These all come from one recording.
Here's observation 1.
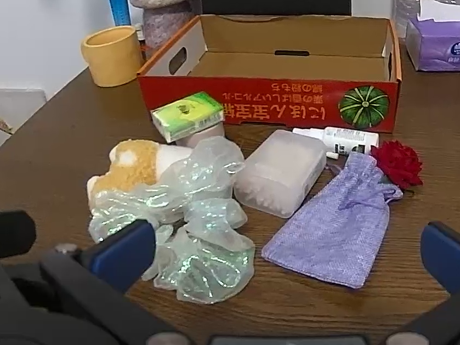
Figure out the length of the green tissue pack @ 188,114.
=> about 7 centimeters
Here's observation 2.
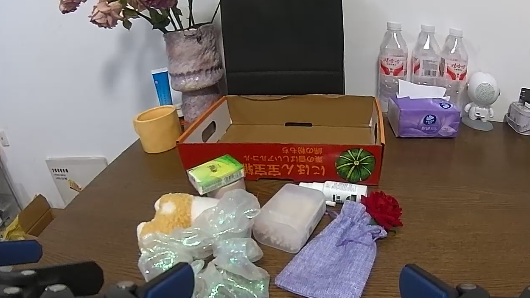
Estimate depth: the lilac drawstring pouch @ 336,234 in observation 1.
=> about 35 centimeters
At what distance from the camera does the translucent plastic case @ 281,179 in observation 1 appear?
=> about 37 centimeters
